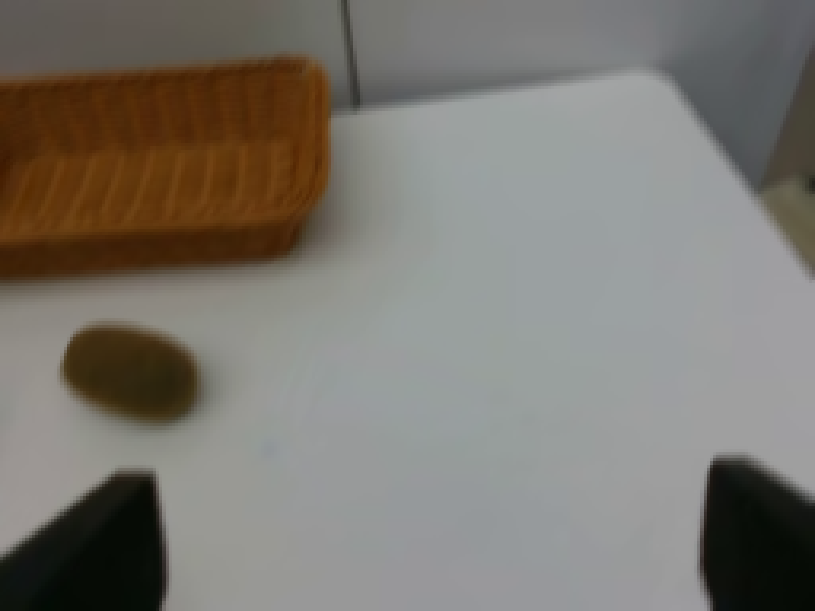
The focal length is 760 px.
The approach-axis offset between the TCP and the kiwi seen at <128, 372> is 286 mm.
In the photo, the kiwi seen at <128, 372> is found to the left of the gripper.
